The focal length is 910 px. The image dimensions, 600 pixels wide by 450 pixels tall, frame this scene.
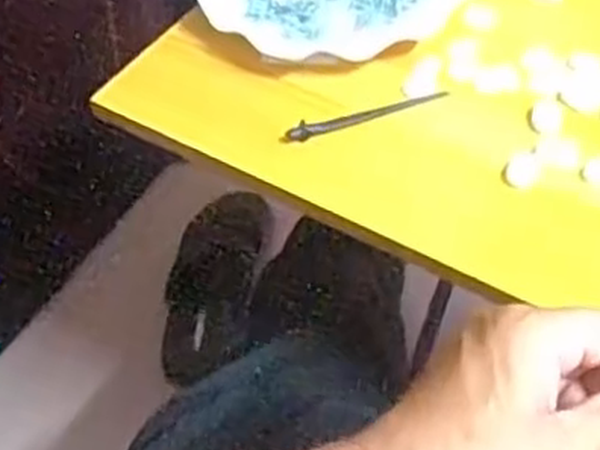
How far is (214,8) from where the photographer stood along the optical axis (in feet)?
1.89

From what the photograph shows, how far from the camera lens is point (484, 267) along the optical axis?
0.47 meters

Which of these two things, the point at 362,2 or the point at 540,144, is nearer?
the point at 540,144

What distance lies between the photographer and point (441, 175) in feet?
1.69

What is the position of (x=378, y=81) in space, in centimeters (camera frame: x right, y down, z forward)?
(4.8, -8.9, 55.9)

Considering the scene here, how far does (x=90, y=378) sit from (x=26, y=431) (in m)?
0.08

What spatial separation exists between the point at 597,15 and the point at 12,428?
718 millimetres

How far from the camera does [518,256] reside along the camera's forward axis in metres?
0.48

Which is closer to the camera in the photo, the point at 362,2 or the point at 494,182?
the point at 494,182

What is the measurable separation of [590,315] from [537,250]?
0.12m

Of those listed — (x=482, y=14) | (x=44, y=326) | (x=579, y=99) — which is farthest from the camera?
(x=44, y=326)

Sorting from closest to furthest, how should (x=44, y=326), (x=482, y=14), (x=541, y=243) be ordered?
1. (x=541, y=243)
2. (x=482, y=14)
3. (x=44, y=326)

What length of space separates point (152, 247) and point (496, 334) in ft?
2.34

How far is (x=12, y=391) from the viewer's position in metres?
0.98

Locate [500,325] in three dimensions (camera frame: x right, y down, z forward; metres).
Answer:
(0.078, 0.039, 0.353)

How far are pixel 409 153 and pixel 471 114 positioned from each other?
48 millimetres

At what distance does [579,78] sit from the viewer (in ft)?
1.80

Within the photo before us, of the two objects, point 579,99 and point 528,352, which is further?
point 579,99

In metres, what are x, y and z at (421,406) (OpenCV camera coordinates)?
(0.046, 0.069, 0.344)

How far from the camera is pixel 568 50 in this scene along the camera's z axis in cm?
56.4

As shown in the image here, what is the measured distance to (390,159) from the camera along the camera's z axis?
1.714ft

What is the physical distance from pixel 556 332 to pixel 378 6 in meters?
0.31

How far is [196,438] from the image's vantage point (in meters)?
0.55
